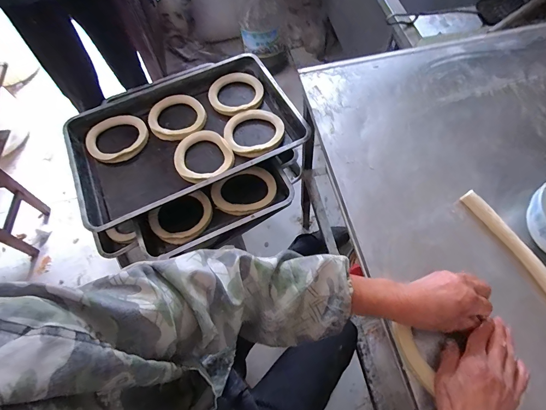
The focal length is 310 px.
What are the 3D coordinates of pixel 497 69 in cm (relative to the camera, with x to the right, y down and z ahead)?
(52.3, -31.7, 72.8)

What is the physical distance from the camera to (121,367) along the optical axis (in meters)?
0.231

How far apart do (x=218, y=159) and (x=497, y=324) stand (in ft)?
2.194

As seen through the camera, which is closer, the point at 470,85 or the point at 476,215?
the point at 476,215

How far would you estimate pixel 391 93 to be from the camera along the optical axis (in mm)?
702

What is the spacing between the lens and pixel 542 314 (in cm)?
45.1

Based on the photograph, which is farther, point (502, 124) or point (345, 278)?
point (502, 124)

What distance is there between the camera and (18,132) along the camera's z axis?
1.995 m

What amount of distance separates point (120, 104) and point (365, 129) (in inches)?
29.23

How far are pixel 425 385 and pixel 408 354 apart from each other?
0.041 m

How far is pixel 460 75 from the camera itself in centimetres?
72.1

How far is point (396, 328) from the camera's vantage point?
47.1 centimetres

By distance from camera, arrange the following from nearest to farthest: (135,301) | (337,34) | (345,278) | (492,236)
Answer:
1. (135,301)
2. (345,278)
3. (492,236)
4. (337,34)

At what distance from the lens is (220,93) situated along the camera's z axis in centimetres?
99.9

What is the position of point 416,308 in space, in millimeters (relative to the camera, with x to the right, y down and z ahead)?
(186, 133, 403)

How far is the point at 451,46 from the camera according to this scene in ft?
2.566

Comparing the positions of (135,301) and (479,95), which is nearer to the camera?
(135,301)

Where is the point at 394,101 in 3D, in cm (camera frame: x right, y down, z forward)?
(26.8, -22.8, 68.9)

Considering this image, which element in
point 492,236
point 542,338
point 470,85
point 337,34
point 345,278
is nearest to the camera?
point 345,278

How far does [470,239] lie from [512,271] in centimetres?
7.2

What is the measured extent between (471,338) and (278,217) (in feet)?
3.523

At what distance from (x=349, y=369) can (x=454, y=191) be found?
86.2 cm

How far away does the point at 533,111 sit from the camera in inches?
25.69
